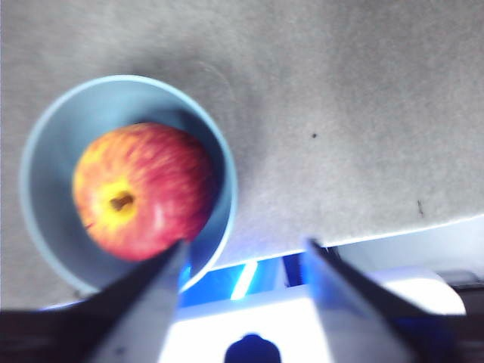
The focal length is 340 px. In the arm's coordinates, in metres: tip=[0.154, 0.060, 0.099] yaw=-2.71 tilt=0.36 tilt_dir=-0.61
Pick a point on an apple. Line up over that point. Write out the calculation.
Apple: at (144, 184)
Going straight down, the gripper lands at: (273, 210)
Error right in the picture: about -0.056 m
Error up in the picture: about 0.021 m
Picture right, in the arm's axes = (cos(yaw), sin(yaw)) = (cos(-2.71), sin(-2.71)) = (-0.908, -0.418)
Picture up, in the arm's axes = (-sin(yaw), cos(yaw)) = (0.418, -0.908)
Move = error right * picture right + error up * picture up = -0.056 * (-0.908, -0.418) + 0.021 * (0.418, -0.908) = (0.060, 0.004) m
New position = tip + move = (0.154, 0.060) + (0.060, 0.004) = (0.214, 0.064) m
Length of the move = sqrt(0.060^2 + 0.004^2) = 0.060 m
Lined up before moving (within 0.02 m)? 0.060 >= 0.02, so no
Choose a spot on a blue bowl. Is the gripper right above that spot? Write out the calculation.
Blue bowl: at (107, 103)
Going straight down, the gripper lands at: (273, 210)
Error right in the picture: about -0.094 m
Error up in the picture: about 0.065 m
Picture right, in the arm's axes = (cos(yaw), sin(yaw)) = (cos(-2.71), sin(-2.71)) = (-0.908, -0.418)
Picture up, in the arm's axes = (-sin(yaw), cos(yaw)) = (0.418, -0.908)
Move = error right * picture right + error up * picture up = -0.094 * (-0.908, -0.418) + 0.065 * (0.418, -0.908) = (0.113, -0.020) m
New position = tip + move = (0.154, 0.060) + (0.113, -0.020) = (0.267, 0.040) m
Length of the move = sqrt(0.113^2 + (-0.020)^2) = 0.115 m
Lined up (within 0.02 m)? 0.115 >= 0.02, so no
